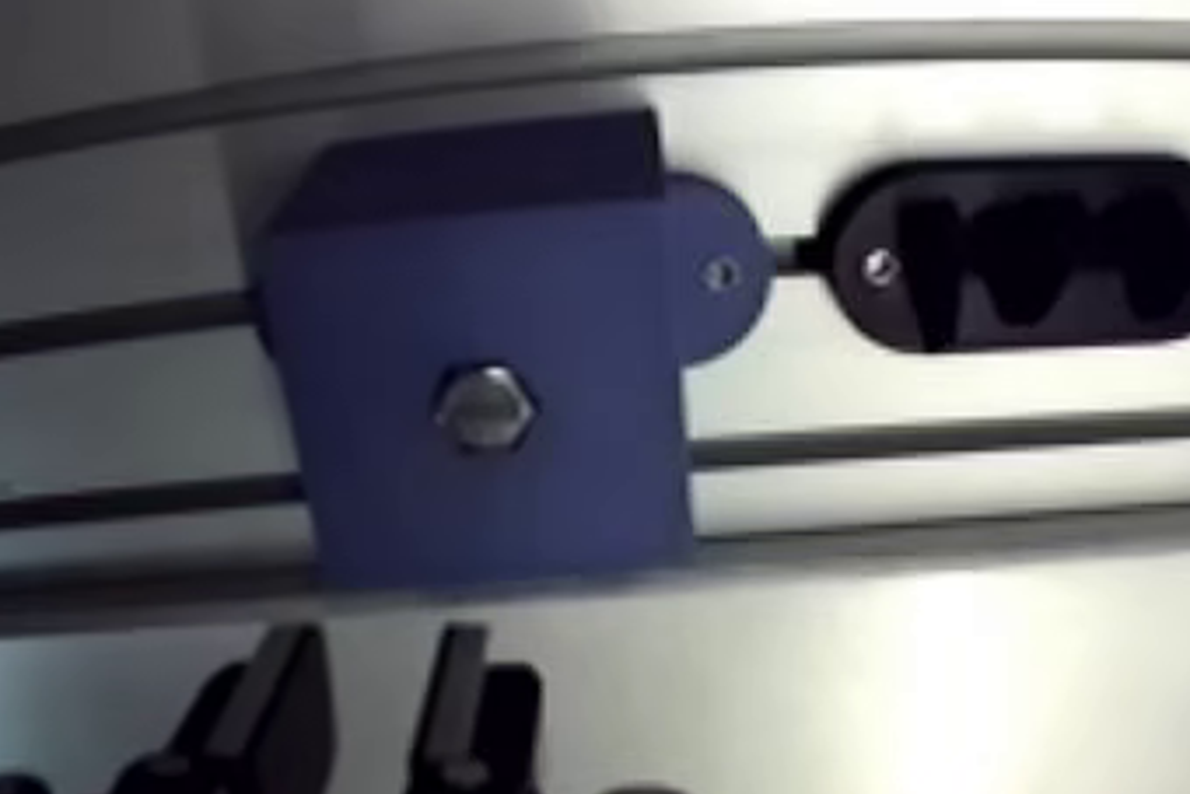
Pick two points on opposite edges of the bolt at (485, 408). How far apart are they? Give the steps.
Real span ≈ 1.9 cm
Edges: (451, 374), (520, 443)
Apparent span = √((520 - 451)² + (443 - 374)²) = 98 px
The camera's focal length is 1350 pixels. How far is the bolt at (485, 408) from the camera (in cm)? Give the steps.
Distance from the camera = focal length · real span / apparent span = 1350 · 1.9 / 98 = 26.2 cm
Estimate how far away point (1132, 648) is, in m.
0.35
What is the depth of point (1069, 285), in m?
0.27
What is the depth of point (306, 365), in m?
0.24
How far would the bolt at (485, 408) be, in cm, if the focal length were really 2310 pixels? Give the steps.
Distance from the camera = focal length · real span / apparent span = 2310 · 1.9 / 98 = 44.8 cm
